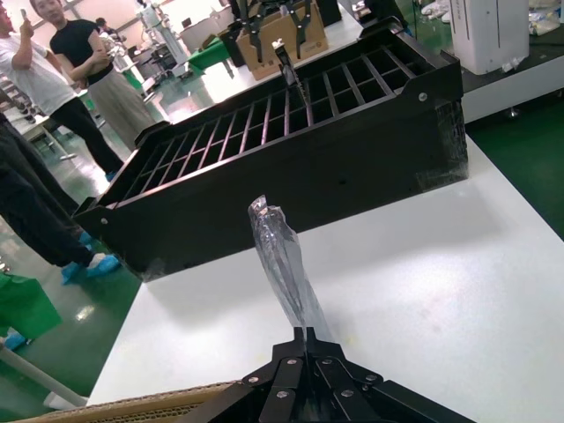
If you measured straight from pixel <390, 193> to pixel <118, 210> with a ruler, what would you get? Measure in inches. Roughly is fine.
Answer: 16
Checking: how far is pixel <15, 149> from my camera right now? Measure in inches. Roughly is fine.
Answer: 85
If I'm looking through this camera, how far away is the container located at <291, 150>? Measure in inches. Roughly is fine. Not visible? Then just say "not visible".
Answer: 18
